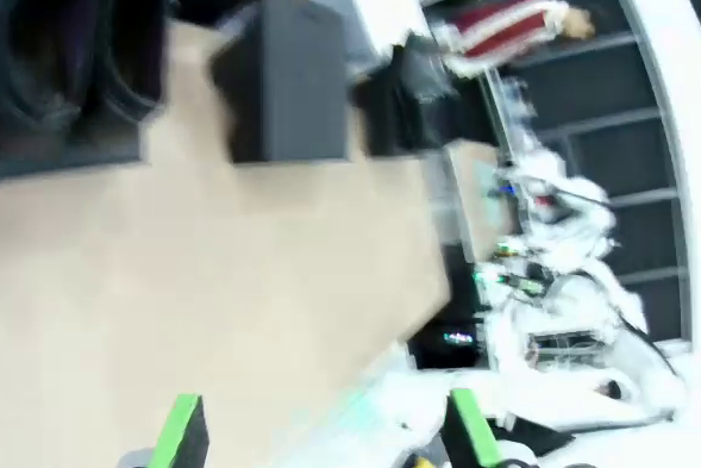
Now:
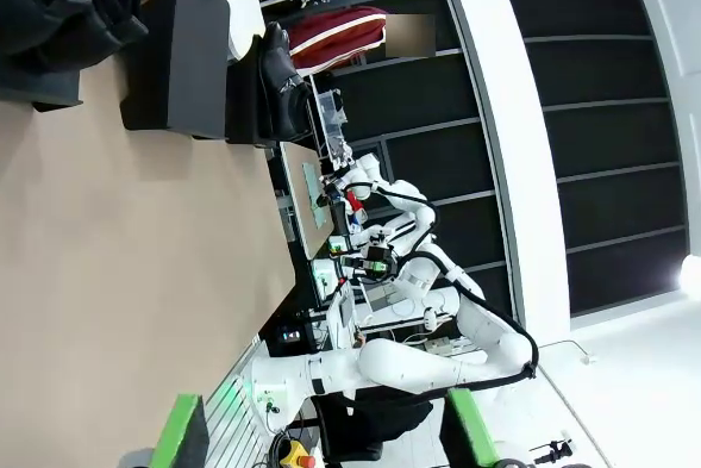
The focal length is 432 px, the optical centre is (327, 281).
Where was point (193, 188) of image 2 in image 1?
[316, 212]
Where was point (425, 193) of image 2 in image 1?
[607, 189]
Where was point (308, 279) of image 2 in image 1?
[470, 281]
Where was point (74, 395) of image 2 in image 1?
[150, 428]
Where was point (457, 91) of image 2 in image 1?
[635, 81]
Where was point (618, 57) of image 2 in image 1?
out of view
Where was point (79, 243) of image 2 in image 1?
[168, 288]
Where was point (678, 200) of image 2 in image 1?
out of view
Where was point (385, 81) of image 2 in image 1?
[561, 70]
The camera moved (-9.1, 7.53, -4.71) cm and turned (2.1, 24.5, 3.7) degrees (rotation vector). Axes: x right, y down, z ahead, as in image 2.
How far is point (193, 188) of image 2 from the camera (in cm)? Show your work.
Match in image 1: (316, 212)
Lens distortion: too large to triangulate
Depth ≈ 67.2 cm
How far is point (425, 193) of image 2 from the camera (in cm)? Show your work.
Match in image 1: (607, 189)
Lens distortion: too large to triangulate
Depth ≈ 454.9 cm
